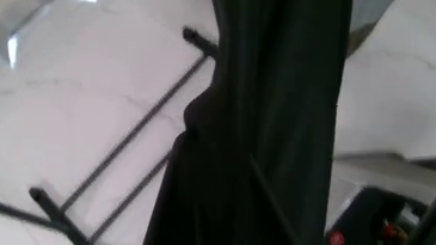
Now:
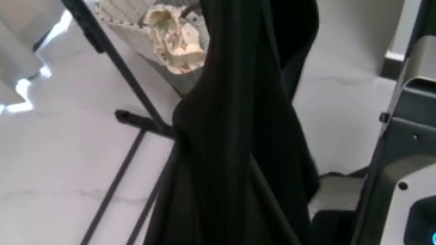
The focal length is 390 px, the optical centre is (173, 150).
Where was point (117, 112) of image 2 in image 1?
[185, 29]
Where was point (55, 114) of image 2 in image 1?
[120, 13]
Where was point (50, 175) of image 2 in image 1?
[101, 72]
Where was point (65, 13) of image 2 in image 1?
out of view
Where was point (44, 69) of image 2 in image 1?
out of view
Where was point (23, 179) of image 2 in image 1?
[73, 69]
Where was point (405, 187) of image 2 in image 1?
out of view
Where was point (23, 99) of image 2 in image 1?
out of view
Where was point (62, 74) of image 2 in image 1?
out of view
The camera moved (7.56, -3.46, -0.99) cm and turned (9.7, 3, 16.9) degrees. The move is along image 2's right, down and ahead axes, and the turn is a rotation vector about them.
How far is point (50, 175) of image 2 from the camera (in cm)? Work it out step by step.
Same point in image 1: (101, 72)
Lens distortion: small
With the camera's turn undone = (101, 72) rotated by (-9.7, -3, -16.9) degrees = (71, 165)
Shift in x = 71 − 50 = 21 px
Pixels from centre = 71 − 173 = -102 px
Depth = (focal length × move right − pixels from centre × move ahead) / shift = (390 × 7.56 − (-102) × (-0.99)) / 21 = (2948.4 − 100.98) / 21 = 2847.42 / 21 = 135.6 cm
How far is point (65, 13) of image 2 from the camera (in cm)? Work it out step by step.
Same point in image 1: out of view, so can't triangulate
Estimated depth ≈ 167.9 cm
